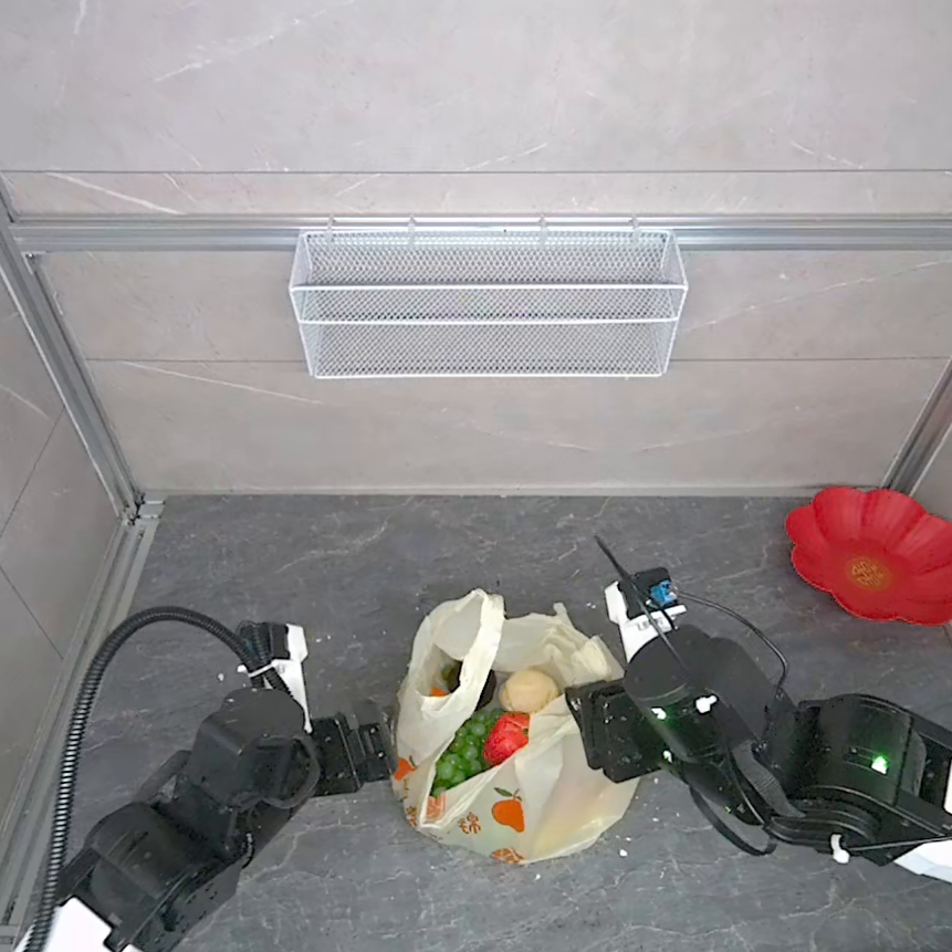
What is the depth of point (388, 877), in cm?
87.0
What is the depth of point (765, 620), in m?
1.087
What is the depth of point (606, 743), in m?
0.572
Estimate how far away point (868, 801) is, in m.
0.421
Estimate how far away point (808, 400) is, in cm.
113.7
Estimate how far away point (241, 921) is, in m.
0.840
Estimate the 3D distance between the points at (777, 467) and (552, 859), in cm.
69.9
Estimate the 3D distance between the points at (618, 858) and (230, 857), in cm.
50.0
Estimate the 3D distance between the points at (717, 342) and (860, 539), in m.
0.374
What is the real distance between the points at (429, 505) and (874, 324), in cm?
65.1
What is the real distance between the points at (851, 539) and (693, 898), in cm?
60.2
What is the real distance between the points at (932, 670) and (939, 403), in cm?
37.2
